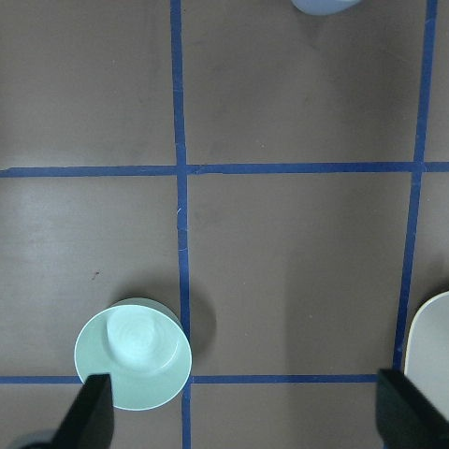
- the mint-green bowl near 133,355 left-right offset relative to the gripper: Left 10.2 cm.
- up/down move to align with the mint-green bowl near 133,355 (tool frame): Down 12.5 cm.
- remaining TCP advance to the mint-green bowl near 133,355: 32.3 cm.
